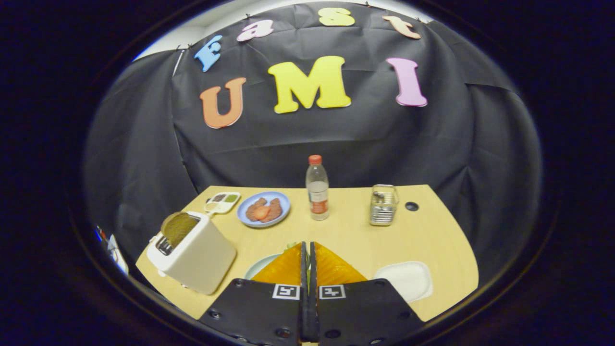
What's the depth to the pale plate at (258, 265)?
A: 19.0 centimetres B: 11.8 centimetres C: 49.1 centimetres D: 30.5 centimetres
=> D: 30.5 centimetres
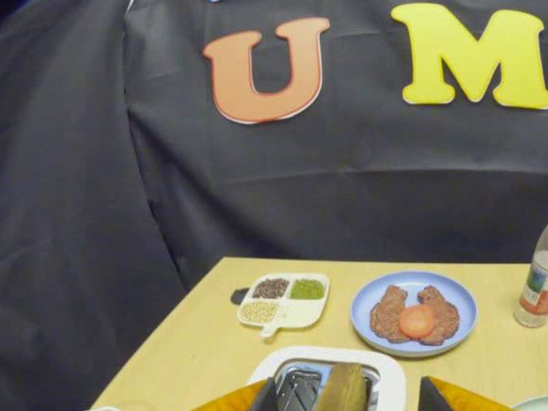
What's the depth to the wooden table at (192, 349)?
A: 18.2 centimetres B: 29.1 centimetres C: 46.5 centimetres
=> C: 46.5 centimetres
